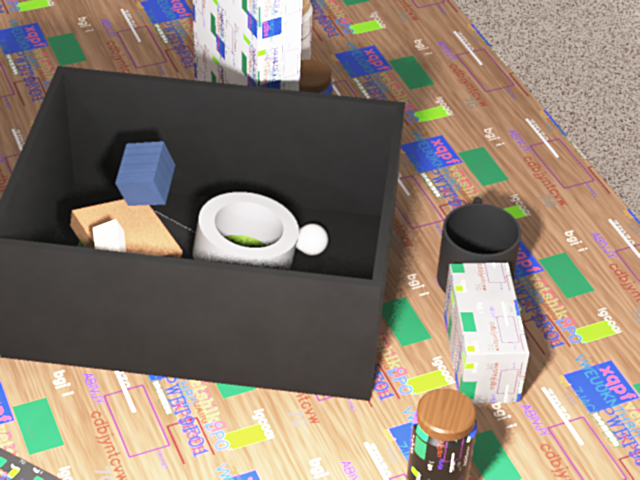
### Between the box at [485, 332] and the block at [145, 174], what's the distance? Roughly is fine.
The actual distance between the box at [485, 332] and the block at [145, 174] is close to 0.4 meters.

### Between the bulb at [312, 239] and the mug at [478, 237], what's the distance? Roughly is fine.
The actual distance between the bulb at [312, 239] and the mug at [478, 237] is close to 0.2 meters.

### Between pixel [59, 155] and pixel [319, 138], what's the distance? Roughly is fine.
The actual distance between pixel [59, 155] and pixel [319, 138] is close to 0.3 meters.

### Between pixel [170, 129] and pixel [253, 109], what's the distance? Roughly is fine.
The actual distance between pixel [170, 129] and pixel [253, 109] is close to 0.1 meters.

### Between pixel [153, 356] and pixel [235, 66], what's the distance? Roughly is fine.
The actual distance between pixel [153, 356] and pixel [235, 66] is close to 0.4 meters.

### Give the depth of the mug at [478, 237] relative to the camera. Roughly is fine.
Seen from the camera, the mug at [478, 237] lies at a depth of 1.7 meters.

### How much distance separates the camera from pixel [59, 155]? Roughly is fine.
Pixel [59, 155] sits 1.7 meters from the camera.

